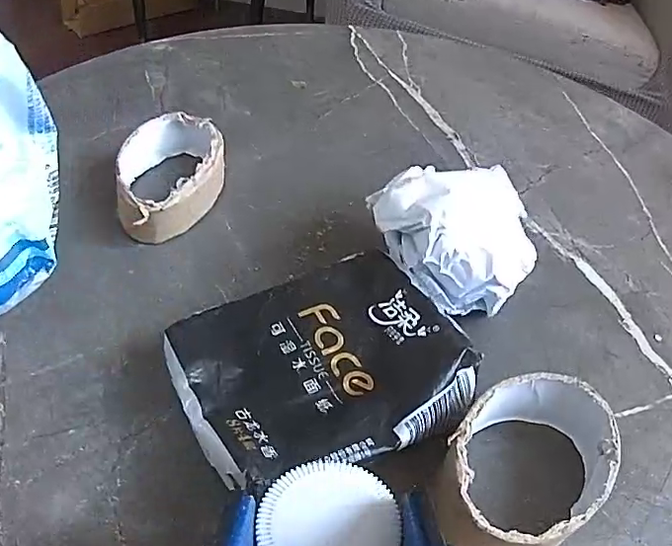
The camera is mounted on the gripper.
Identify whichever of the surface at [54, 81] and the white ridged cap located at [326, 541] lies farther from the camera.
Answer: surface at [54, 81]
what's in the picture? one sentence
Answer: A wrist-camera view of a grey marbled tabletop holding a black pack labelled Face Tissue, a crumpled white paper ball and two brown cardboard rings, with part of a blue and white item at the left edge.
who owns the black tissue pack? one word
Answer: Unknown
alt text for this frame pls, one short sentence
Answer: A black tissue pack, crumpled white paper and two cardboard rings on a dark veined table.
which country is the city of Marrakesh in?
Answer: Morocco
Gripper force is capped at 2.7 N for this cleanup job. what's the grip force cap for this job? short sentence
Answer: The grip force is capped at 2.7 N.
